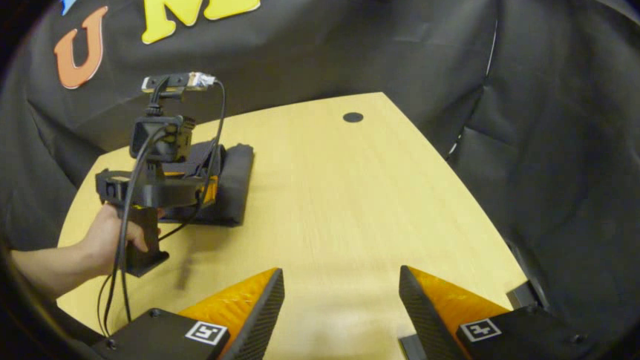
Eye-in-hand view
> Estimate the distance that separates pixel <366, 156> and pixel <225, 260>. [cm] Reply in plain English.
Pixel <366, 156> and pixel <225, 260> are 38 centimetres apart.
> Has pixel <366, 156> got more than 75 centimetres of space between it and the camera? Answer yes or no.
no
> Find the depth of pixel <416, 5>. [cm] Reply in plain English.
From the lens, pixel <416, 5> is about 49 centimetres away.
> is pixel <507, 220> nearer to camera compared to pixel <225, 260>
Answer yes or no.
no
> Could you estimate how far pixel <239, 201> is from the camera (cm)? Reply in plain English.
The estimated depth of pixel <239, 201> from the camera is 45 centimetres.
